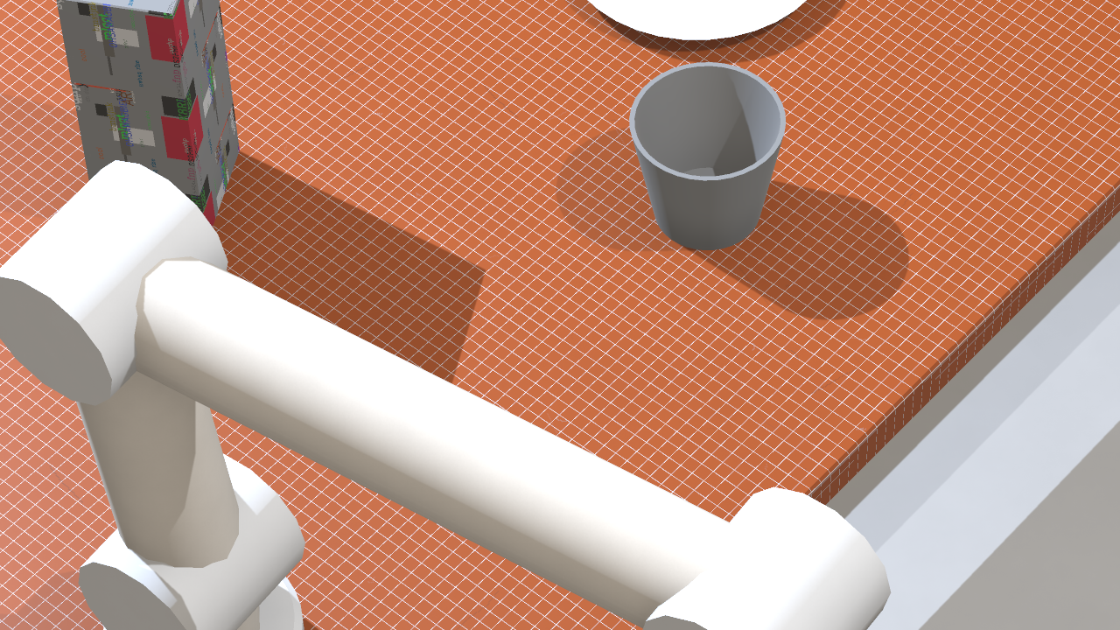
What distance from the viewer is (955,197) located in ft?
7.90

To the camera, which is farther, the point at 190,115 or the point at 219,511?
the point at 190,115

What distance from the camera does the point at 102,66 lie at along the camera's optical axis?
2292 mm

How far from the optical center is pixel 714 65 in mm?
2370

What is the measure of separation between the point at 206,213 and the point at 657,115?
26.7 centimetres

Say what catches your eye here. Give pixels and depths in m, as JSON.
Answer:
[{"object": "cup", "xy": [707, 150], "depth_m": 2.412}]

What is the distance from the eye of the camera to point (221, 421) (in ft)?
7.61

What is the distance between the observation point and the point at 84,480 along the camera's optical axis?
2297mm

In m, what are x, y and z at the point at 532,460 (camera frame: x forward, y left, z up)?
(1.917, 0.013, -0.068)

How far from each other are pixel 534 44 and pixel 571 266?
0.572 ft

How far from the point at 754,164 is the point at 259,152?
12.26 inches

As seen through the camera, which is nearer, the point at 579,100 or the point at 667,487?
the point at 667,487

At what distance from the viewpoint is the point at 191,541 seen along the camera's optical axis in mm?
2092

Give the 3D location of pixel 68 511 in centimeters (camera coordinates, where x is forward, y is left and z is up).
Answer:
(228.4, 27.2, -10.9)

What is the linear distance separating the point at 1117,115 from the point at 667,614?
680mm

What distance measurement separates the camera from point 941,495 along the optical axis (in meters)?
3.19

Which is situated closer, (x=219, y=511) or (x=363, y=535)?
(x=219, y=511)

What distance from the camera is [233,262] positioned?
2.39 m
